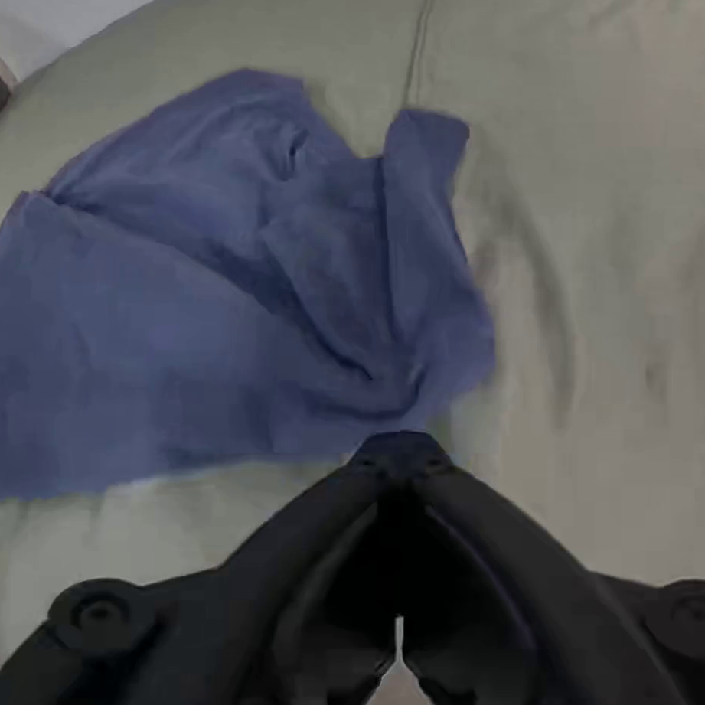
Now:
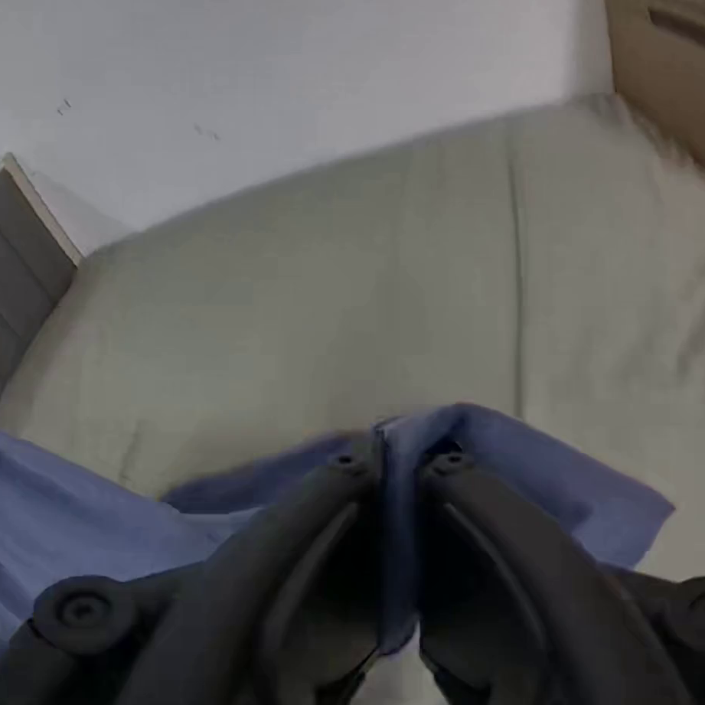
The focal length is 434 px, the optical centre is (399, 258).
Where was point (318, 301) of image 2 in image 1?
[233, 27]
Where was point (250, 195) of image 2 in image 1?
out of view
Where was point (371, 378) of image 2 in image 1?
[272, 56]
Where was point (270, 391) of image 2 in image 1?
[172, 89]
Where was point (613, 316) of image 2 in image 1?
out of view
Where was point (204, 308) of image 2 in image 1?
[125, 63]
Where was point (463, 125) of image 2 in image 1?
out of view
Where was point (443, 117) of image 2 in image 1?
out of view
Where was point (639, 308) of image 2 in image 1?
out of view
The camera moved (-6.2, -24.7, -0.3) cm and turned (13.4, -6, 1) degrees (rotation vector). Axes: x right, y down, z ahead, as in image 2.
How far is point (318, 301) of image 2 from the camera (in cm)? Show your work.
Match in image 1: (233, 27)
Lens distortion: too large to triangulate
Depth by eye ~ 60.9 cm
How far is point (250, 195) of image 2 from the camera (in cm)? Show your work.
Match in image 1: out of view, so can't triangulate
Depth by eye ~ 95.9 cm
